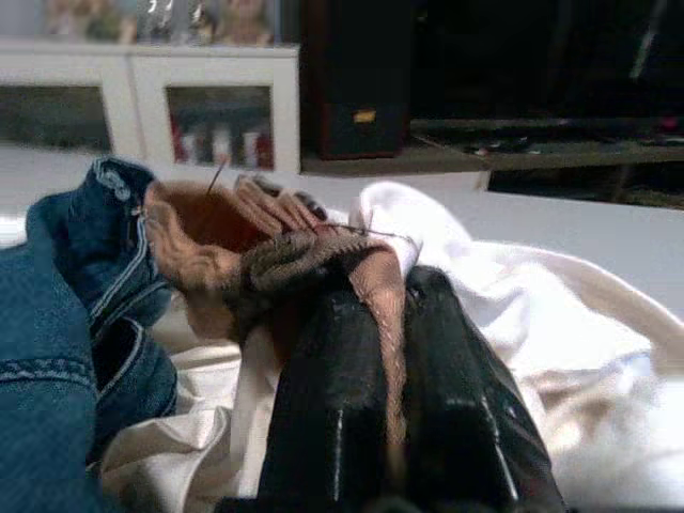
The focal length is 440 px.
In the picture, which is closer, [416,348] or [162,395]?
[416,348]

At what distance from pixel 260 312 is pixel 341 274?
0.022 metres

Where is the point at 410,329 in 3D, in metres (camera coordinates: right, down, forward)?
(0.010, 0.011, 0.068)

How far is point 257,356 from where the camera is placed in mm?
93

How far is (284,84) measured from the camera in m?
1.052

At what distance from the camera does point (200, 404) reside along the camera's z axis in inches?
8.04

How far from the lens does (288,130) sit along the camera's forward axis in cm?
110.1

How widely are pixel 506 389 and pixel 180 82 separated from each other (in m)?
1.097

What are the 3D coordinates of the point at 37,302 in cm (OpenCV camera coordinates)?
(-10.4, 1.6, 14.8)

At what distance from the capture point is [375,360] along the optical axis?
6.2cm

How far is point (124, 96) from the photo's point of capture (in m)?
0.976

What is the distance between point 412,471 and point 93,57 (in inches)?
44.18

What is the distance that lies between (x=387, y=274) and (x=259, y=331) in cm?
3.2

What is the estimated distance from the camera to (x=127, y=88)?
970 millimetres

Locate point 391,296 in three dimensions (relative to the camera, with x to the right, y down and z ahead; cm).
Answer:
(0.8, 0.7, 7.2)

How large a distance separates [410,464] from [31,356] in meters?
0.121

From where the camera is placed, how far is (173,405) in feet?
0.599

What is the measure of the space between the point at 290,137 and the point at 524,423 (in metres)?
1.110

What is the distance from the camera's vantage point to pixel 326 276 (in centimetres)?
7.8
